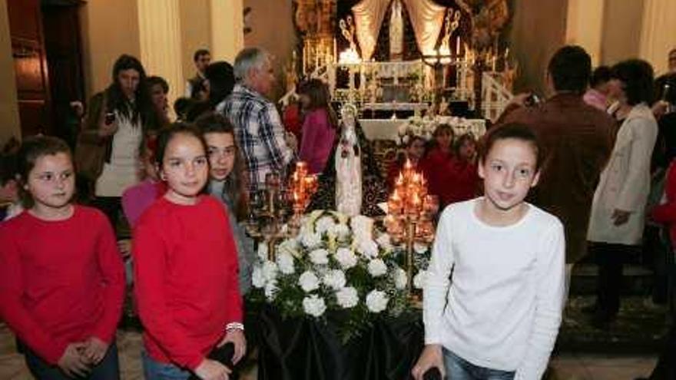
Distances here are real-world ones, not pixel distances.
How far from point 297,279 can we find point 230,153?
62cm

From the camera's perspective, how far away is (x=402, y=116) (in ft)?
37.7

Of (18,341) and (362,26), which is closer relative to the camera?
(18,341)

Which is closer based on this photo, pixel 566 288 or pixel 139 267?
pixel 139 267

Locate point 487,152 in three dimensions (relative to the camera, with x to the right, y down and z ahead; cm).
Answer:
(47, -12, 176)

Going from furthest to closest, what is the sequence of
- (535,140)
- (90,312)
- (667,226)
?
(667,226), (90,312), (535,140)

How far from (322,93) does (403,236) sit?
3.05 metres

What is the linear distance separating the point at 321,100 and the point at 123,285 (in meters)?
3.48

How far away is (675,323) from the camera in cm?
246

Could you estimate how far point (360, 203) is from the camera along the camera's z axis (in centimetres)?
441

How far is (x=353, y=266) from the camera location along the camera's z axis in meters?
2.45

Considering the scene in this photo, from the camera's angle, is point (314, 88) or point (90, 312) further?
point (314, 88)

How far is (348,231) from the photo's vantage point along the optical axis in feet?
8.41

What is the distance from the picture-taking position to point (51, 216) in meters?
2.01

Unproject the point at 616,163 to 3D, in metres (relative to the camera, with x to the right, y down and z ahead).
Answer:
(1.77, -0.17, 3.54)

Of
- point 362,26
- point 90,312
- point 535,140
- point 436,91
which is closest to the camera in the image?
point 535,140

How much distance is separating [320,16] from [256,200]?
1398 centimetres

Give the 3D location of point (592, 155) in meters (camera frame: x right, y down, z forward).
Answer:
(1.30, -0.18, 2.83)

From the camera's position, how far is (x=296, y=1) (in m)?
15.4

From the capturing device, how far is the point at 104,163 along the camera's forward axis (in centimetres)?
393

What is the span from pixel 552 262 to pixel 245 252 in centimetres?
140

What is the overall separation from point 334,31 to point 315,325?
47.6 feet

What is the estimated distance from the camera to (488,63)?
44.6 feet
